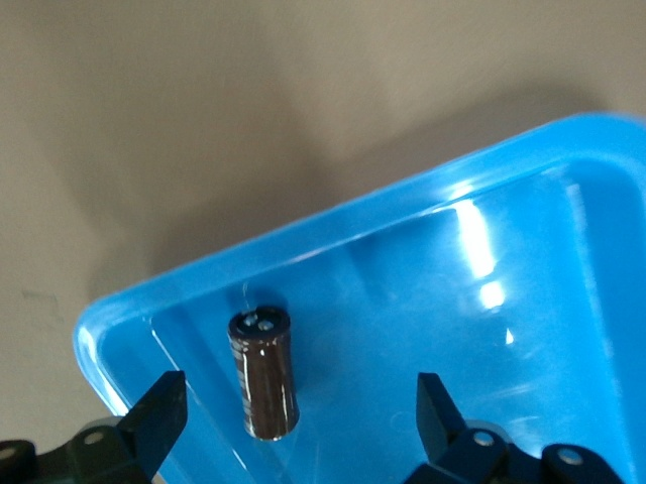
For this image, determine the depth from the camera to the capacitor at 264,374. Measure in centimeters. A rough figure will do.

18 centimeters

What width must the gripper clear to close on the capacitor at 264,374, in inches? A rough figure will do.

1 inch

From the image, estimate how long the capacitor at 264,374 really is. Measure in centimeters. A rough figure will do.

7 centimeters

